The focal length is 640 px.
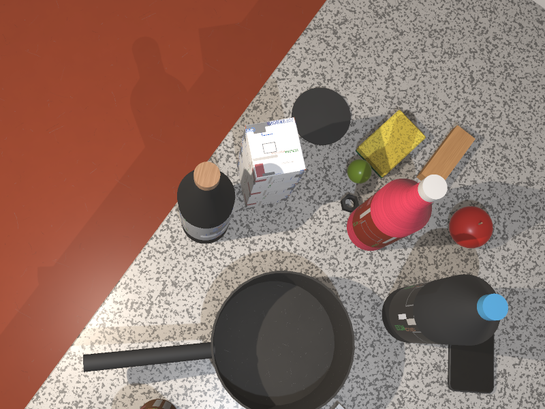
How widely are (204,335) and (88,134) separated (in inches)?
33.24

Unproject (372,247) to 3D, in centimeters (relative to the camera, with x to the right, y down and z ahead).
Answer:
(15.5, 6.6, 99.9)

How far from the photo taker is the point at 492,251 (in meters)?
1.063

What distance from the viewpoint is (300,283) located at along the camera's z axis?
0.976 m

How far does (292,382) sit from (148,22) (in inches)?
44.10

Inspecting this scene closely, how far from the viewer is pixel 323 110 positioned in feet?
3.526

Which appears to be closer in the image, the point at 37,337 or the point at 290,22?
the point at 37,337

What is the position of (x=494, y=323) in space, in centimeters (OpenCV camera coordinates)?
(26.5, 14.2, 76.5)

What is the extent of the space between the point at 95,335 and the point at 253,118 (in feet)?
1.395

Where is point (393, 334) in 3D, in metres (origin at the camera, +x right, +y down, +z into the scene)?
(0.188, 0.202, 1.000)

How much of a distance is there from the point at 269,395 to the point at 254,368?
4.6 centimetres

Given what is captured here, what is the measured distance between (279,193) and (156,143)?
0.773 meters

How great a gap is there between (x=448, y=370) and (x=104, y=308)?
0.544 m

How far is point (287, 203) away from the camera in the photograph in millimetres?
1041

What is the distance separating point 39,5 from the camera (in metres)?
1.699

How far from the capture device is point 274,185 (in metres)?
0.904

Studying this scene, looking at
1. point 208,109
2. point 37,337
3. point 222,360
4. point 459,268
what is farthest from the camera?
point 208,109

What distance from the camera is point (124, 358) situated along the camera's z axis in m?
0.837

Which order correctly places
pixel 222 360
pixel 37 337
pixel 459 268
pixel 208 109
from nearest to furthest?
1. pixel 222 360
2. pixel 459 268
3. pixel 37 337
4. pixel 208 109

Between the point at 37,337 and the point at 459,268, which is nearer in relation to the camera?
the point at 459,268

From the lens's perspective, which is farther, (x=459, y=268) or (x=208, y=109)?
(x=208, y=109)

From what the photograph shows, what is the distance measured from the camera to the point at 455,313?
2.517ft

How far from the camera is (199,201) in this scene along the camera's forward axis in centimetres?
79.2
